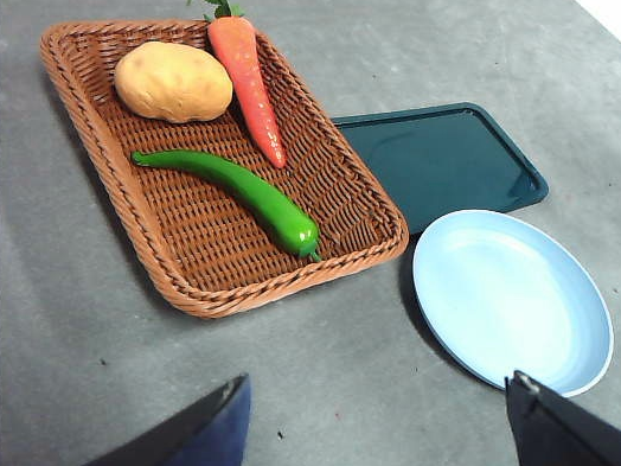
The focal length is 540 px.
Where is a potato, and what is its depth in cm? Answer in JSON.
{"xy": [171, 82], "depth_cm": 43.5}
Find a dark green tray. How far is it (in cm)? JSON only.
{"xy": [445, 159], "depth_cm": 59.5}
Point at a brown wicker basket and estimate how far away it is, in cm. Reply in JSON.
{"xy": [204, 251], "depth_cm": 40.8}
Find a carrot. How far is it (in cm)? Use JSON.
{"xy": [231, 32], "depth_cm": 47.5}
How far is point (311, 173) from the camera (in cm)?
47.9
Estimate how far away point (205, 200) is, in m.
0.437
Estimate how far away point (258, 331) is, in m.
0.396
